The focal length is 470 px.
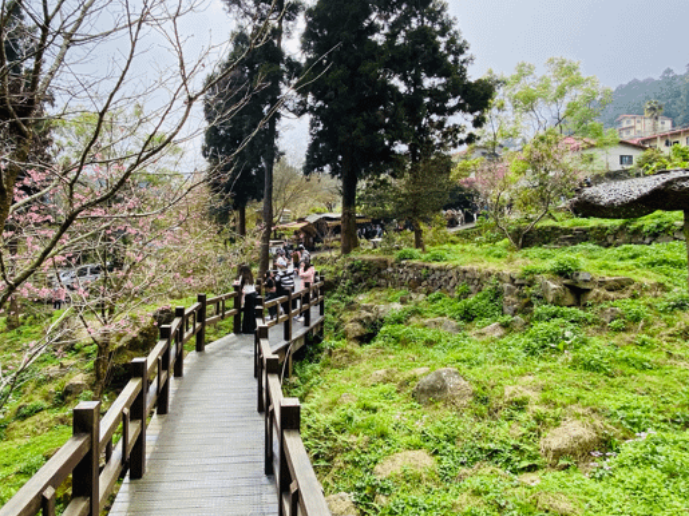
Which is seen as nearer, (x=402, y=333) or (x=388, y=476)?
(x=388, y=476)

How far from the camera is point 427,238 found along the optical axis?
17.4 m

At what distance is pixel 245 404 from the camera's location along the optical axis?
596 centimetres

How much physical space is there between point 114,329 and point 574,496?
5.29 meters

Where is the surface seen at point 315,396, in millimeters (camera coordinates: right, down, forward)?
(-480, 2009, 7142)

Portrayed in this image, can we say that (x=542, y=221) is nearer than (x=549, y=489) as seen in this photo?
No

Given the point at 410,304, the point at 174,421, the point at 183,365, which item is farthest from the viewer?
the point at 410,304

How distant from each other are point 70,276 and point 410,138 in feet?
36.5

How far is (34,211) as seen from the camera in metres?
6.37

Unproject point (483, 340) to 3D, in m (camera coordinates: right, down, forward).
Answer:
(2.30, 1.35, 8.56)

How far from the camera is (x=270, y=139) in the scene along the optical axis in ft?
50.9

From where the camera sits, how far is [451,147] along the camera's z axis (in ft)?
53.2

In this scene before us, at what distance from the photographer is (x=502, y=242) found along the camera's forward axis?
15073mm

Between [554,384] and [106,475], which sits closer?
[106,475]

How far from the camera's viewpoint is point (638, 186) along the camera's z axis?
16.5 ft

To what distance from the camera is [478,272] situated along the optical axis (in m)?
11.1

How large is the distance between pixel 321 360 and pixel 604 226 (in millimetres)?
8369

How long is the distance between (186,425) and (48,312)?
304 inches

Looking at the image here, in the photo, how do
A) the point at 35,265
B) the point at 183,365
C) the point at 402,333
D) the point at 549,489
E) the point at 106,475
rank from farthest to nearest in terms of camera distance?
the point at 402,333 > the point at 183,365 > the point at 549,489 > the point at 106,475 > the point at 35,265

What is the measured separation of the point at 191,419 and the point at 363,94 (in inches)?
489

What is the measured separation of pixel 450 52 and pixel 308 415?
1369cm

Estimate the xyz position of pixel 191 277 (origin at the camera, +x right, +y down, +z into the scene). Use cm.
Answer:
(-324, 39, 962)

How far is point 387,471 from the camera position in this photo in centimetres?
485
